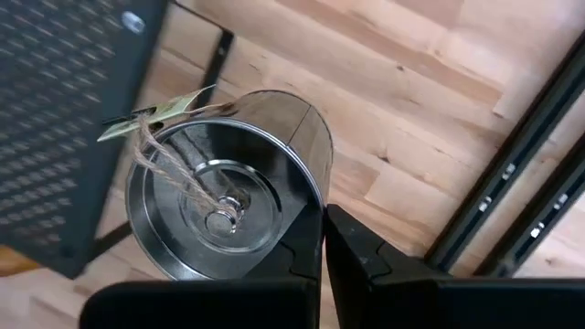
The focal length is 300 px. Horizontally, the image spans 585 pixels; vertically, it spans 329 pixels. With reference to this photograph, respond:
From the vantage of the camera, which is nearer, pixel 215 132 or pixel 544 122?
pixel 215 132

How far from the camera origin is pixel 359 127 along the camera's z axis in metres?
0.301

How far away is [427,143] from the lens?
29.6 cm

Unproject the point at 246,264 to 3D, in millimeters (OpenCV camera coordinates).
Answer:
(-22, 42, 125)

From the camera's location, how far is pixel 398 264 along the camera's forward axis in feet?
0.206

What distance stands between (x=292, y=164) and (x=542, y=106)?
27.0cm

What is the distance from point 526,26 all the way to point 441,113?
0.328 ft

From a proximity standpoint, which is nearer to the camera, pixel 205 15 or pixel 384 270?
pixel 384 270

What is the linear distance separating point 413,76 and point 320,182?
0.218m

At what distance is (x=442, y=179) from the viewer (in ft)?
0.988

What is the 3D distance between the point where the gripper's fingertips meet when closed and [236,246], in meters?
0.042

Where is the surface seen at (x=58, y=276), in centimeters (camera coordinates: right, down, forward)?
(-33.4, 15.6, 40.8)

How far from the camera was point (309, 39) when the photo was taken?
0.288 meters

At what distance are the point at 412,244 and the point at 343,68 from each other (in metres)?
0.201

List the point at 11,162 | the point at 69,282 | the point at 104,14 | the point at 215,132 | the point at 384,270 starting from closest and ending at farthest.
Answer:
the point at 384,270 → the point at 215,132 → the point at 104,14 → the point at 11,162 → the point at 69,282

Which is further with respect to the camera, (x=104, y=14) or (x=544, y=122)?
(x=544, y=122)

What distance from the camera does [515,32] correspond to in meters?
0.261

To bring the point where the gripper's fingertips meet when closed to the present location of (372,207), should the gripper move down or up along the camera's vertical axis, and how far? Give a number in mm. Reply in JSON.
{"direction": "down", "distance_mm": 28}

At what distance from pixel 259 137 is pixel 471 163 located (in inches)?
10.23

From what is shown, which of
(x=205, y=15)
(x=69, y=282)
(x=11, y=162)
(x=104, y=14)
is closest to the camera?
(x=104, y=14)

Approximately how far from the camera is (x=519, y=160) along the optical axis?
26.8cm

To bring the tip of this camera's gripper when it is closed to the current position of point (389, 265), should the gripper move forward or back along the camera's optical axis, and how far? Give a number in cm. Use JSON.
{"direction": "back", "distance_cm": 4.6}

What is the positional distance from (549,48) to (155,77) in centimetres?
38.2

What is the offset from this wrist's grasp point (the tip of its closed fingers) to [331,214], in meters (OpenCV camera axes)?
(0.000, -0.003, -0.014)

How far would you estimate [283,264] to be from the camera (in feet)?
0.207

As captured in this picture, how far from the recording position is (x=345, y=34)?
282 millimetres

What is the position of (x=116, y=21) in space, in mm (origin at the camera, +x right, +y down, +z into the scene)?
(-107, -84, 172)
